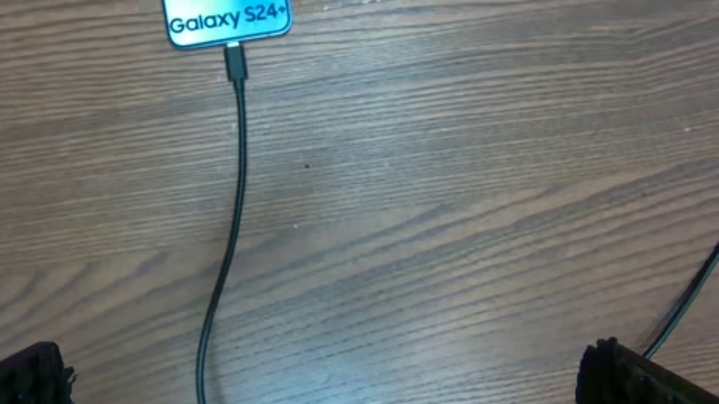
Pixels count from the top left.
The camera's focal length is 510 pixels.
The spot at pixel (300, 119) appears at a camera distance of 313 millimetres.
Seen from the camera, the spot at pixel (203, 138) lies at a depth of 306 millimetres.
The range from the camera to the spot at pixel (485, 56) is 323 millimetres.
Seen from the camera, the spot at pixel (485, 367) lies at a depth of 341 millimetres.
